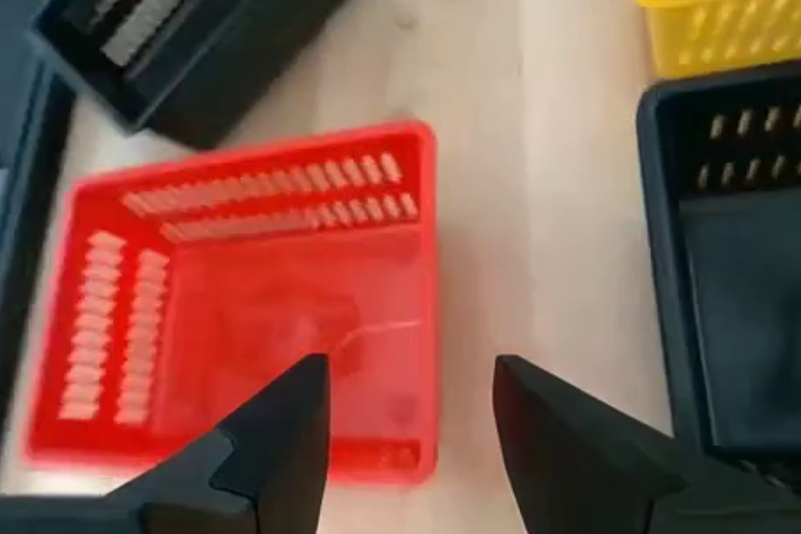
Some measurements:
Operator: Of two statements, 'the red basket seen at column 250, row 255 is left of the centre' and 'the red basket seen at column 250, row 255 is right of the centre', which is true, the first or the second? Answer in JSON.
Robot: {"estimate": "the first"}
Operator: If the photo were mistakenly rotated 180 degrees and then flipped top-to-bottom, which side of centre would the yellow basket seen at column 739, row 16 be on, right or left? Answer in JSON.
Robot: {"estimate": "left"}
